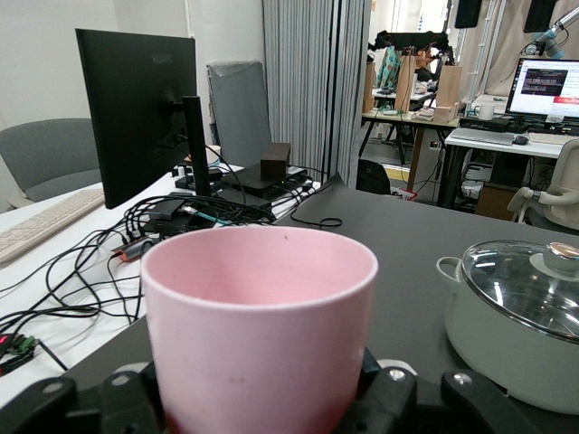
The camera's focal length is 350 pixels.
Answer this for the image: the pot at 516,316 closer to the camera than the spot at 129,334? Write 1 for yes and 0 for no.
1
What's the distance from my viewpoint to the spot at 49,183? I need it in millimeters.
1543mm
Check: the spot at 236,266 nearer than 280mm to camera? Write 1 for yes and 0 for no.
1
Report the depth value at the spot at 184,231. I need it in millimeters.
846mm
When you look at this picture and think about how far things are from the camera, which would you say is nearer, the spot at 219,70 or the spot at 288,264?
the spot at 288,264
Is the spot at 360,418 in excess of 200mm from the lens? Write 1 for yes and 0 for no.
0
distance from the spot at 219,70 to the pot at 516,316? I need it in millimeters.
2035mm
